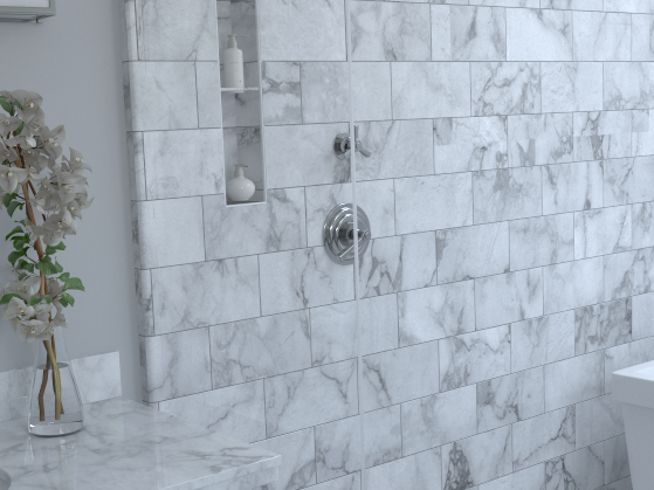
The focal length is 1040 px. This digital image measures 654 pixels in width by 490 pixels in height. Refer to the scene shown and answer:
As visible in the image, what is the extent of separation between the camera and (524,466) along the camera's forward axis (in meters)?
4.44

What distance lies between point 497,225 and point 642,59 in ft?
4.34

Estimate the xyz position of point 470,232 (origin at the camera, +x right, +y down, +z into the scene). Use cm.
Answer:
(65, -6, 480)

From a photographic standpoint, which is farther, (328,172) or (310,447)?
(328,172)

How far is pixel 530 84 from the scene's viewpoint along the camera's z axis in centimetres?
517

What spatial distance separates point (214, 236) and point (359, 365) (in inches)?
41.0

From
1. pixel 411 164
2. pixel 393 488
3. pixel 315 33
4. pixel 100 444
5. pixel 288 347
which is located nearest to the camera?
pixel 100 444

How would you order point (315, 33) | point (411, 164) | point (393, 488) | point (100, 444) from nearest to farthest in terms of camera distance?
1. point (100, 444)
2. point (393, 488)
3. point (411, 164)
4. point (315, 33)

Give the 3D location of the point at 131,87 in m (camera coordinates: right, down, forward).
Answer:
(-0.45, -0.37, 2.38)

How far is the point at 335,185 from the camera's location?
4.89m

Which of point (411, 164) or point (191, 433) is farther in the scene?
point (411, 164)

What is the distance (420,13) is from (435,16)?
8cm

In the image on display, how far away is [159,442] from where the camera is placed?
2.06m

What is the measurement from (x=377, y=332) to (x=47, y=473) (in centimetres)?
276

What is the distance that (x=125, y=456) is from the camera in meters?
1.98

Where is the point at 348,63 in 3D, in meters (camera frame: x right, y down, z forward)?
(0.11, -0.95, 5.46)

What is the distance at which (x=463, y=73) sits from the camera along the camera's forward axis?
16.9 ft

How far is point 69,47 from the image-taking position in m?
2.31

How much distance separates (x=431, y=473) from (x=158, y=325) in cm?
217

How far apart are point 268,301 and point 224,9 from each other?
1738mm

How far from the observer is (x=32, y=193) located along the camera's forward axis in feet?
7.46

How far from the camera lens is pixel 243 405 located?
4.60m
